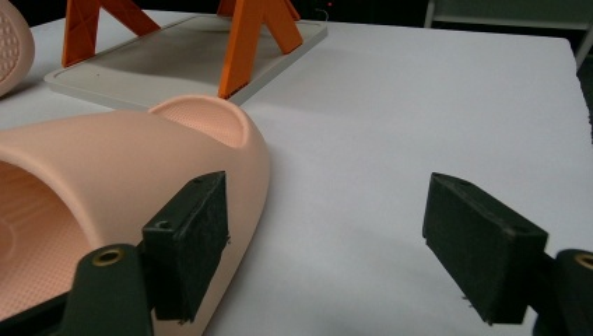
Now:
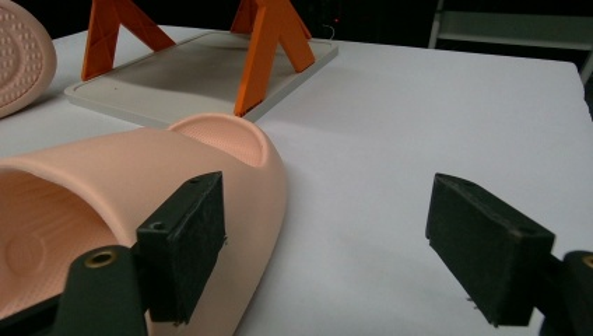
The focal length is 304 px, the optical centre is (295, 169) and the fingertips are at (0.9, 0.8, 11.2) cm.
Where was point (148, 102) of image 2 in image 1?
[131, 88]
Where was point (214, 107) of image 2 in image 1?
[198, 90]
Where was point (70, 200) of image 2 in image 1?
[39, 185]
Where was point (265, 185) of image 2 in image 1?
[245, 166]
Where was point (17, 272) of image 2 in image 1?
out of view
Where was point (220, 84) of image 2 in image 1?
[205, 68]
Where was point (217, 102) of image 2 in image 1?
[201, 86]
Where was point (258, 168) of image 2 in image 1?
[238, 149]
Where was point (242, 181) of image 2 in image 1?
[222, 163]
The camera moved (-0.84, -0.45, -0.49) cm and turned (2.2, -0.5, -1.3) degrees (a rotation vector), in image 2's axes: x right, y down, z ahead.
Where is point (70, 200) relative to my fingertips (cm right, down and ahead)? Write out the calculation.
Match in image 1: (39, 185)
Lens distortion: small
Corrected for the turn = (39, 185) rotated by (-2.2, 0.5, 1.3) degrees = (42, 191)
Shift in x = 42 - 70 = -28 px
Pixels from centre = 42 - 295 = -253 px
Depth = (focal length · move right - pixels from centre · move ahead) / shift = (304 · (-0.84) - (-253) · (-0.49)) / (-28) = (-255.36 - 123.97) / (-28) = -379.33 / (-28) = 13.5 cm
Right of the camera = (x - centre x) · depth / focal length = (70 - 295) · 13.5 / 304 = -10.0 cm
Down from the camera = (y - centre y) · depth / focal length = (200 - 169) · 13.5 / 304 = 1.4 cm
From the fingertips = (right, down, depth) - fingertips = (-10.0, 1.4, 13.5) - (0.9, 0.8, 11.2) = (-10.9, 0.6, 2.3) cm
Between the fingers? no
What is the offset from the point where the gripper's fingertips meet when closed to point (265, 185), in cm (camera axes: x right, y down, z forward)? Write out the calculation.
Match in image 1: (245, 166)
Lens distortion: small
Corrected for the turn = (245, 166) rotated by (-2.2, 0.5, 1.3) degrees = (248, 177)
Shift in x = 248 - 265 = -17 px
Pixels from centre = 248 - 295 = -47 px
Depth = (focal length · move right - pixels from centre · move ahead) / shift = (304 · (-0.84) - (-47) · (-0.49)) / (-17) = (-255.36 - 23.03) / (-17) = -278.39 / (-17) = 16.4 cm
Right of the camera = (x - centre x) · depth / focal length = (265 - 295) · 16.4 / 304 = -1.6 cm
Down from the camera = (y - centre y) · depth / focal length = (185 - 169) · 16.4 / 304 = 0.9 cm
From the fingertips = (right, down, depth) - fingertips = (-1.6, 0.9, 16.4) - (0.9, 0.8, 11.2) = (-2.5, 0.1, 5.2) cm
Between the fingers? no
